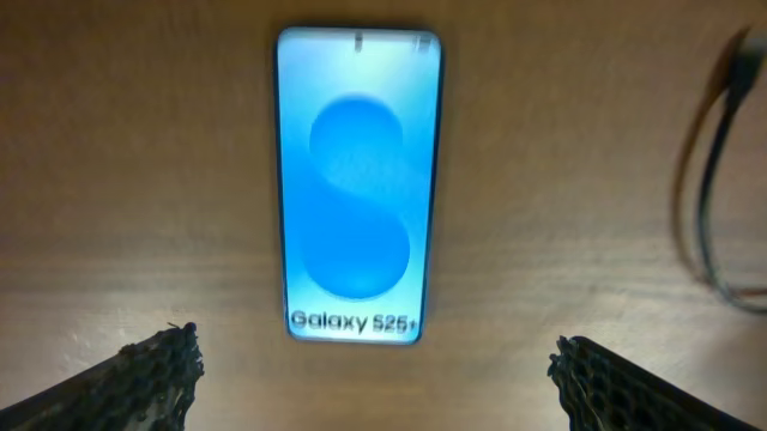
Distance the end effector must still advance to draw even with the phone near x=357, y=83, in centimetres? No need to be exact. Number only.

11

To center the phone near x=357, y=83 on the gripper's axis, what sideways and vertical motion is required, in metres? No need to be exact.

left 0.01, then up 0.05

